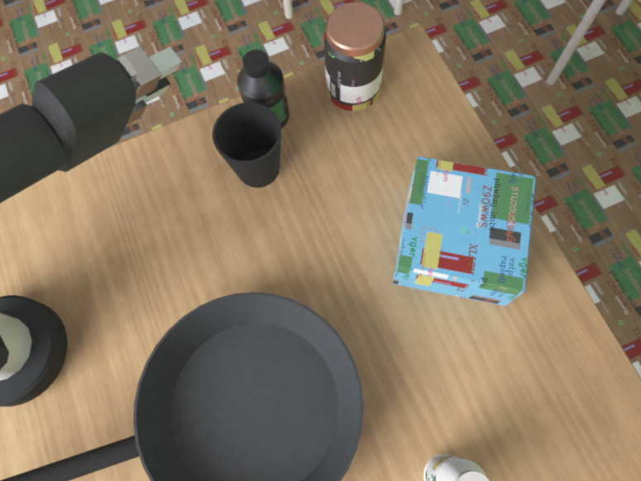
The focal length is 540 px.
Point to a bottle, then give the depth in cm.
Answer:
(264,84), 63.2 cm

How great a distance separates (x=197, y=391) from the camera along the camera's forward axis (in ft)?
2.004

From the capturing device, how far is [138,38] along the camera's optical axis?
190.6 cm

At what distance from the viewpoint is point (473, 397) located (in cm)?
60.1

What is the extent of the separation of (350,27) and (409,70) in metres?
0.155

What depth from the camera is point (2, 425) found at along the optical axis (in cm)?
61.1

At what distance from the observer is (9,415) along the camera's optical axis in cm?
61.5

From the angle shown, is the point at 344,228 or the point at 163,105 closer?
the point at 344,228

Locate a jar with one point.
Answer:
(354,55)

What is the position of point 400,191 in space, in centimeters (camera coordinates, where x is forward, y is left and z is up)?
(68.4, -10.0, 6.2)

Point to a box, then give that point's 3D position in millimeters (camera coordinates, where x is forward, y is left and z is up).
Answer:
(466, 231), at (586, -157, 9)

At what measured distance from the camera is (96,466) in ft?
1.792

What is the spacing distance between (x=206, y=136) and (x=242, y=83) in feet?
0.363

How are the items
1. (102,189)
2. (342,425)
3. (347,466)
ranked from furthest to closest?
(102,189) > (342,425) > (347,466)

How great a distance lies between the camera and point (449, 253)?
579 millimetres

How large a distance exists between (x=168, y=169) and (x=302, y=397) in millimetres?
336

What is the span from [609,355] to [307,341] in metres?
0.339

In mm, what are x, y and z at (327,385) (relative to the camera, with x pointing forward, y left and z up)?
(607, -7, -161)

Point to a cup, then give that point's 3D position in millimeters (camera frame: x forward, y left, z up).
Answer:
[250,142], at (689, 89, 124)

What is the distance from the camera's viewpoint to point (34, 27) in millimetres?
1940

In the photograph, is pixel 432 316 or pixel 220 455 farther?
pixel 432 316
